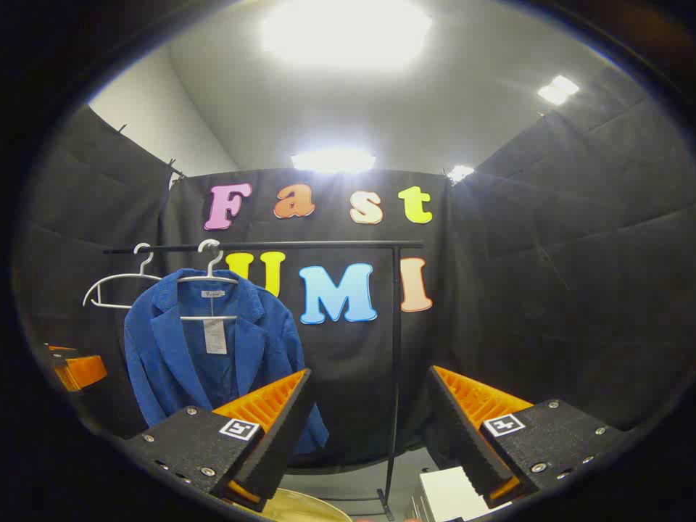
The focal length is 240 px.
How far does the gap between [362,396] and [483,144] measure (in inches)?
143.54

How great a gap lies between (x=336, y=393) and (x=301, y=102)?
288.8 centimetres

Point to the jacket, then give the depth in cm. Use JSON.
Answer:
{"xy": [217, 355], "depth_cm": 45.5}

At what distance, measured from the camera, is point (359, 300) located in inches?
46.00

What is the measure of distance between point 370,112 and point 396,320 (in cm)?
268.9

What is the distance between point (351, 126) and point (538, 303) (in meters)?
2.862

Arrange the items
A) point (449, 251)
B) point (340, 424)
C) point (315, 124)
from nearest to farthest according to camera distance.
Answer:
point (340, 424) < point (449, 251) < point (315, 124)

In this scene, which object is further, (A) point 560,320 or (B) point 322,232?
(B) point 322,232

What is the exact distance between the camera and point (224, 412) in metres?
0.080

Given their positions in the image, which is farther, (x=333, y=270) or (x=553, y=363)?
(x=333, y=270)

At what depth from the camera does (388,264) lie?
1.249 m

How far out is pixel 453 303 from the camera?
3.942 feet

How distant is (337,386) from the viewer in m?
0.983

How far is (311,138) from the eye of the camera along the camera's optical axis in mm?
2702

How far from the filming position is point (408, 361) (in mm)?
1109

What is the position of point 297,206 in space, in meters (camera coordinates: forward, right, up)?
(1.322, -0.302, 0.366)

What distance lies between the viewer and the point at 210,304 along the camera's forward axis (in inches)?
18.78

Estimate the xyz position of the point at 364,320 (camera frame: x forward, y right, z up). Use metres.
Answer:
(1.136, 0.079, -0.338)
